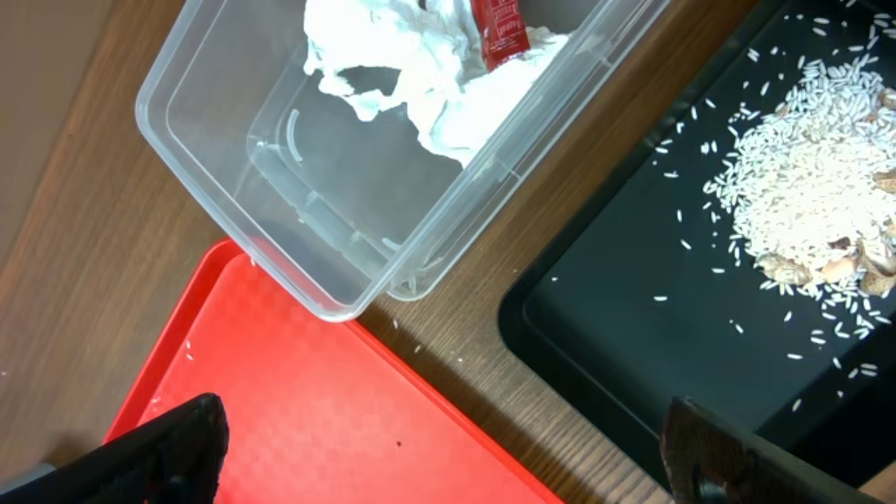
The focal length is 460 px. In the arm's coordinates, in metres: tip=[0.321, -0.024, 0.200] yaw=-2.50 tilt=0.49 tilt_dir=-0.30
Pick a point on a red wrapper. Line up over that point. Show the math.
Red wrapper: at (514, 46)
Going straight down, the gripper lands at: (541, 294)
Error right in the image ≈ -0.013 m
Error up in the image ≈ 0.143 m
Image right, in the arm's axes = (cos(yaw), sin(yaw)) = (cos(-2.50), sin(-2.50)) = (-0.801, -0.598)
Image up, in the arm's axes = (-sin(yaw), cos(yaw)) = (0.598, -0.801)
Move = error right × image right + error up × image up = -0.013 × (-0.801, -0.598) + 0.143 × (0.598, -0.801) = (0.096, -0.107) m
New position = tip + move = (0.321, -0.024) + (0.096, -0.107) = (0.417, -0.131) m
Length of the move = √(0.096² + (-0.107)²) = 0.144 m
Lined up to begin with (within 0.02 m)? 0.144 ≥ 0.02, so no
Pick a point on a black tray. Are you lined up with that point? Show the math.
Black tray: at (626, 350)
Going straight down, the gripper lands at: (541, 294)
Error right in the image ≈ 0.052 m
Error up in the image ≈ -0.033 m
Image right, in the arm's axes = (cos(yaw), sin(yaw)) = (cos(-2.50), sin(-2.50)) = (-0.801, -0.598)
Image up, in the arm's axes = (-sin(yaw), cos(yaw)) = (0.598, -0.801)
Move = error right × image right + error up × image up = 0.052 × (-0.801, -0.598) + (-0.033) × (0.598, -0.801) = (-0.061, -0.005) m
New position = tip + move = (0.321, -0.024) + (-0.061, -0.005) = (0.260, -0.029) m
Length of the move = √((-0.061)² + (-0.005)²) = 0.061 m
Lined up (within 0.02 m)? 0.061 ≥ 0.02, so no
